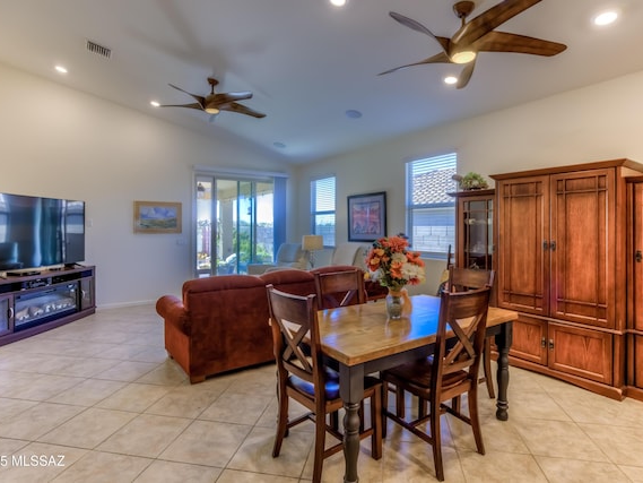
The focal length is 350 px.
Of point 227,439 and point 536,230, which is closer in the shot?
point 227,439

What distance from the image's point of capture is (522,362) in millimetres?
3271

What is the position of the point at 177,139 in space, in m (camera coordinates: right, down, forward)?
(-2.68, -1.90, 6.65)

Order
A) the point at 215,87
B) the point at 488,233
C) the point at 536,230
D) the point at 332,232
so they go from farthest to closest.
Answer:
the point at 332,232, the point at 215,87, the point at 488,233, the point at 536,230

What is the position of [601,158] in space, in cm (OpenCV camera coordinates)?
(266, -78, 330)

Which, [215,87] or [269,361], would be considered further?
[215,87]

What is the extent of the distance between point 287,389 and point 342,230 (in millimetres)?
4939

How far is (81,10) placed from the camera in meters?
3.64

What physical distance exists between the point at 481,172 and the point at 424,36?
1.89 metres

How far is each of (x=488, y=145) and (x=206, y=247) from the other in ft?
17.2

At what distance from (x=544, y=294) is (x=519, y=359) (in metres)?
0.68

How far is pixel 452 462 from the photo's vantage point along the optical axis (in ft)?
6.53

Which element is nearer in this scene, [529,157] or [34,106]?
[529,157]

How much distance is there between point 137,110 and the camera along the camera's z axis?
245 inches

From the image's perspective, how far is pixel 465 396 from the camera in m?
2.83

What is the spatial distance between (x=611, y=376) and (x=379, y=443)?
210cm

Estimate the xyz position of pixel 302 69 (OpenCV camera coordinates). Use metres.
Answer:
(-0.22, -1.95, 4.02)

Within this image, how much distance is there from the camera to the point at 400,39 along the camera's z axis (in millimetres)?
3190

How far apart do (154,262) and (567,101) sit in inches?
256

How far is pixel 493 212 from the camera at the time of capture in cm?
359

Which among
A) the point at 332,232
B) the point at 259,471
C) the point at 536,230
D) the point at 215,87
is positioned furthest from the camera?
the point at 332,232

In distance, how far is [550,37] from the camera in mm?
2824

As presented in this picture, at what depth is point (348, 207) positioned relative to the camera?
656 cm
